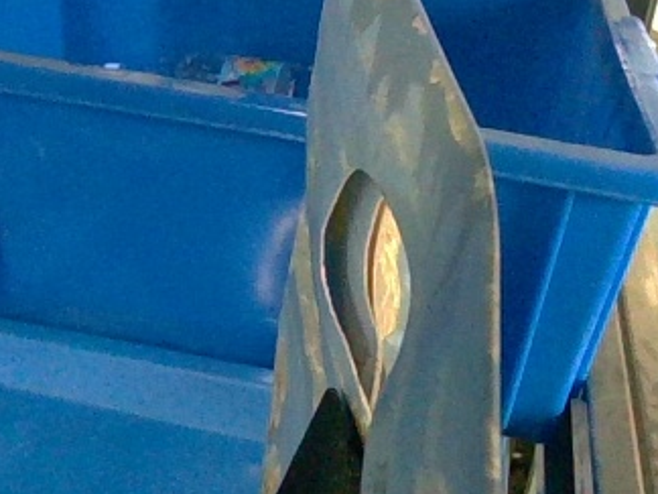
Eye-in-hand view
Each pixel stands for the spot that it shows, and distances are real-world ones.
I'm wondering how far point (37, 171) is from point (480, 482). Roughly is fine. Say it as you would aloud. Thirty-six centimetres
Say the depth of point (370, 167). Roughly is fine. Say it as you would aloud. Nine centimetres
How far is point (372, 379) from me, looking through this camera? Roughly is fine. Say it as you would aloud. Nine centimetres
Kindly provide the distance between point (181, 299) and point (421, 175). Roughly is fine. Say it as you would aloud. Thirty-five centimetres
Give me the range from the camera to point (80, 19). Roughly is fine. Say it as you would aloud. Seventy centimetres
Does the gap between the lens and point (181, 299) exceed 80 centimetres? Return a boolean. False
